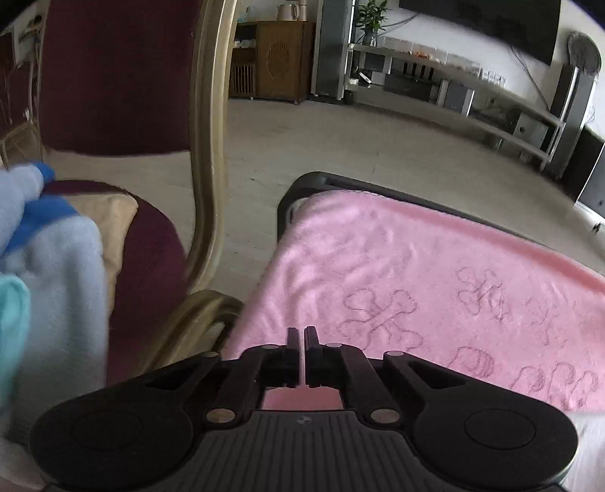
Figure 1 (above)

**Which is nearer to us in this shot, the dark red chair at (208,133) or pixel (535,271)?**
dark red chair at (208,133)

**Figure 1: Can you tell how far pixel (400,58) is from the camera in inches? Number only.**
53.8

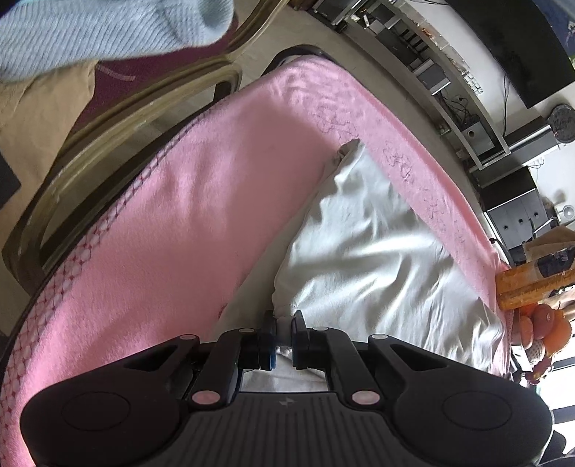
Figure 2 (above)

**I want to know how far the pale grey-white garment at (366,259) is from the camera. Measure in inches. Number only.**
8.5

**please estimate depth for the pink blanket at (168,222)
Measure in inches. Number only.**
6.0

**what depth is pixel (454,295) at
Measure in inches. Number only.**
11.9

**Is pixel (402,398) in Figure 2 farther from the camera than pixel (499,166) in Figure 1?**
Nope

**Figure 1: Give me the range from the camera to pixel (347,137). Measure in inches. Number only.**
52.3

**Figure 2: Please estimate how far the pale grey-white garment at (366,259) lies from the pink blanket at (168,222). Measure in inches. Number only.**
6.0

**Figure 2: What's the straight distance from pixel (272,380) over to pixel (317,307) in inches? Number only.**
2.2

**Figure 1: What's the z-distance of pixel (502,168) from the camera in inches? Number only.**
54.2

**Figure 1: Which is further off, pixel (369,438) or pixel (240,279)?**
pixel (240,279)

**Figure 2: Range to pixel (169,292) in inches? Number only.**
5.4

